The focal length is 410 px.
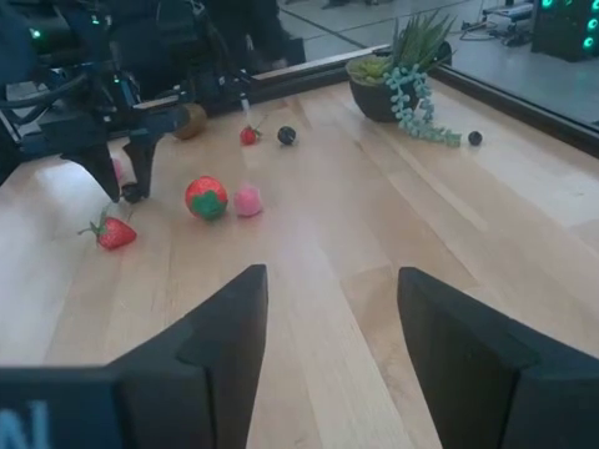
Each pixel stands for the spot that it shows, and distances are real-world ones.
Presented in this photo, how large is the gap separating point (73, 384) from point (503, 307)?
0.914ft

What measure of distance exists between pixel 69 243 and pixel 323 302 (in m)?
0.297

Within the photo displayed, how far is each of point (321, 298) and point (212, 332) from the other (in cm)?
23.6

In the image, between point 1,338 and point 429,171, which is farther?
point 429,171

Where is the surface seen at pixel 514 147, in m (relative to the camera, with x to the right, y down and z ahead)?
(0.228, -0.081, 0.428)

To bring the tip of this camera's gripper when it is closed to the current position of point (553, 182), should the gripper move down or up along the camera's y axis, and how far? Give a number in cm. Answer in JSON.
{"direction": "up", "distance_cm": 5.6}

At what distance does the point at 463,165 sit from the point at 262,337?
377mm

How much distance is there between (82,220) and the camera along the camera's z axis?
466 millimetres

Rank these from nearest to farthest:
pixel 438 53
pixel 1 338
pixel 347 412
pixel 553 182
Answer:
pixel 347 412 → pixel 1 338 → pixel 553 182 → pixel 438 53

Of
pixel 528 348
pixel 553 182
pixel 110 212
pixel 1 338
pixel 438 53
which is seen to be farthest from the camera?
pixel 438 53

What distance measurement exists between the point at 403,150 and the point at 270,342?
290 millimetres

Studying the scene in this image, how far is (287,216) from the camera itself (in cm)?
39.8

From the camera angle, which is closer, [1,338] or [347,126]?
[1,338]

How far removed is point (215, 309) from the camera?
0.078 metres

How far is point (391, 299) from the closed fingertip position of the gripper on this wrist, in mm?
190

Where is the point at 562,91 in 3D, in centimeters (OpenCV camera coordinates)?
(150.9, -76.3, 231.1)

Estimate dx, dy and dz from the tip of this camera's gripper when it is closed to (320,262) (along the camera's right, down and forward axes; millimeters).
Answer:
(7, 13, 225)

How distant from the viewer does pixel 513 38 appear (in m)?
3.180

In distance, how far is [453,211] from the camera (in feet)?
1.171

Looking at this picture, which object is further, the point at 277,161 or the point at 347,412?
the point at 277,161

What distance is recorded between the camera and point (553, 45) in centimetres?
278.5

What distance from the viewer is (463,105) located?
53.7 centimetres

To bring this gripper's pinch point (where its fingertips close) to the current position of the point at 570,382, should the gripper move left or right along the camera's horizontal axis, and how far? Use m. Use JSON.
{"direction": "right", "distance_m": 0.025}

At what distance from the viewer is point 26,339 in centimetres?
31.9

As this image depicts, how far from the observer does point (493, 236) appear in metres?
0.322

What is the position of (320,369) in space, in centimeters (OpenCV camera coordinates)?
(1.3, 9.0, 25.1)

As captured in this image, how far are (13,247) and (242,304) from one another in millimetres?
474
